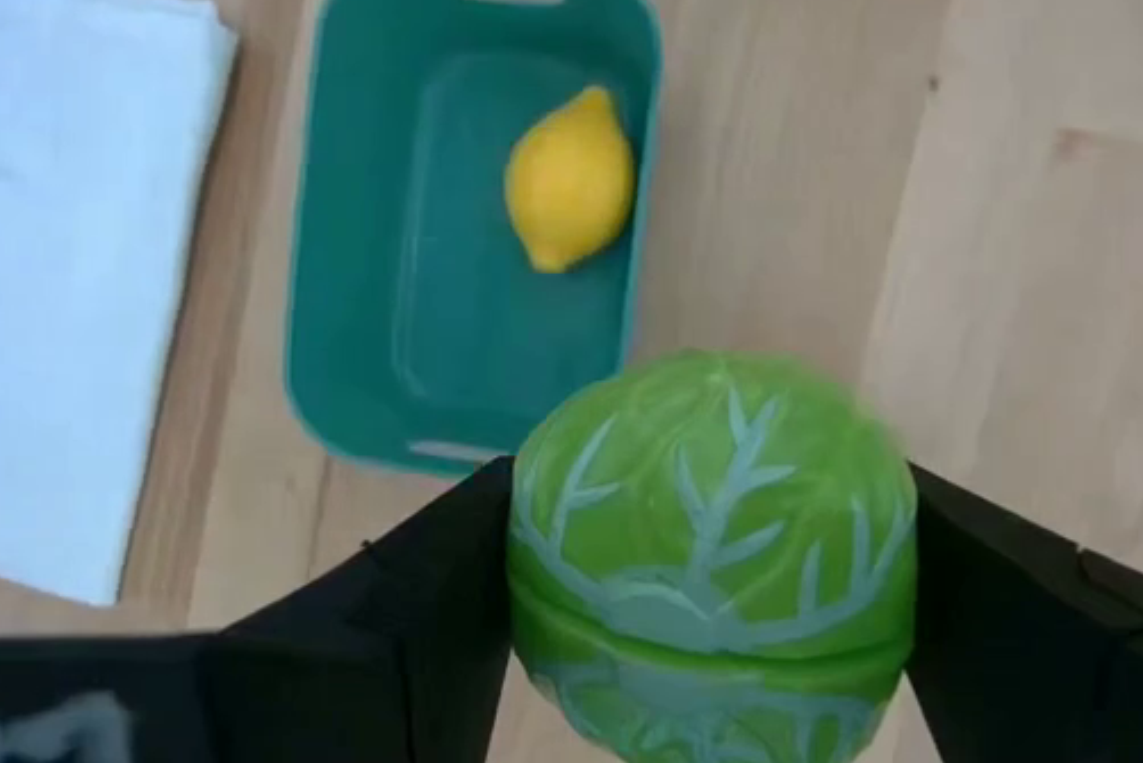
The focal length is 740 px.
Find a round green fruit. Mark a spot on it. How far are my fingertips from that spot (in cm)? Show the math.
Where the fingertips would meet: at (695, 485), depth ≈ 10.9 cm
Round green fruit: at (711, 543), depth ≈ 7.4 cm
Forward = object depth - fingertip depth = 7.4 - 10.9 = -3.5 cm
Right of the fingertips ≈ -0.2 cm
Down from the fingertips ≈ 0.0 cm
Distance = sqrt(forward^2 + right^2 + down^2) = sqrt((-3.5)^2 + (-0.2)^2 + 0.0^2) = 3.5 cm
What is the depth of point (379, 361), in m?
0.265
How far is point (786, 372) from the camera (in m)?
0.087
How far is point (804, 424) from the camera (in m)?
0.079
